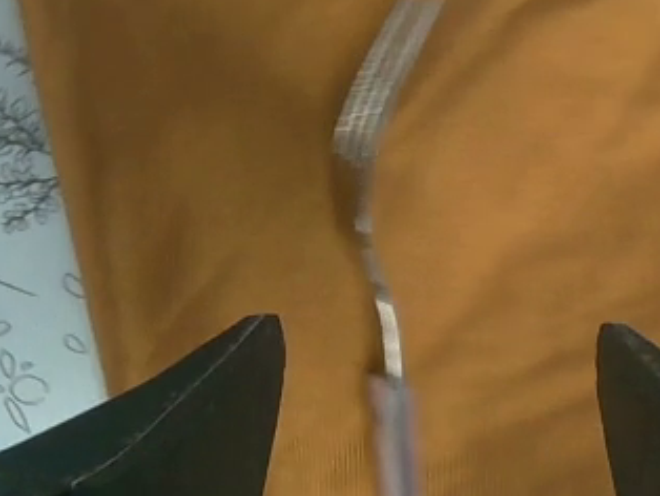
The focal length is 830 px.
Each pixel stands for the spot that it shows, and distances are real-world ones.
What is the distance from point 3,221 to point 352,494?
0.386ft

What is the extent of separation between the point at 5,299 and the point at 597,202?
154 millimetres

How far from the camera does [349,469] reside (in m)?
0.235

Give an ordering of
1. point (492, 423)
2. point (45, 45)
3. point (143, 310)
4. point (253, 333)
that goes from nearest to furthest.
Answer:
point (253, 333), point (45, 45), point (143, 310), point (492, 423)

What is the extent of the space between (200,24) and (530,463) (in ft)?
0.518

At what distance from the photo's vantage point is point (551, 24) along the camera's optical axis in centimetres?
20.6

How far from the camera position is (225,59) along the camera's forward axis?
7.66 inches

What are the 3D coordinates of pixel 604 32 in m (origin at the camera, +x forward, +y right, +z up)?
(0.209, 0.072, 0.057)

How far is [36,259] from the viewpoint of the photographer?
0.204 metres

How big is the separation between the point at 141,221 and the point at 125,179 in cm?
1.1

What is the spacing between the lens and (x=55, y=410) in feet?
0.712

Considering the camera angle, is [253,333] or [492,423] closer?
[253,333]

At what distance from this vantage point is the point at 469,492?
247mm

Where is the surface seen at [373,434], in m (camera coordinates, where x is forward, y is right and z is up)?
(0.233, 0.013, -0.052)

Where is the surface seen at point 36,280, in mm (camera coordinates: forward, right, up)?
(206, -68, -8)

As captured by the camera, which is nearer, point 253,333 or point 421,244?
point 253,333

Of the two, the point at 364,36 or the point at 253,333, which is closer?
the point at 253,333

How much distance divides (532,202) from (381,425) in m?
0.074

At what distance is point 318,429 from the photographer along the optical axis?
22.9 centimetres

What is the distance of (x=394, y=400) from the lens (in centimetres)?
22.8

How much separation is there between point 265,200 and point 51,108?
0.052 metres

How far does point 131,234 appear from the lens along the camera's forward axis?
7.92 inches

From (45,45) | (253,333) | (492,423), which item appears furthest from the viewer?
(492,423)
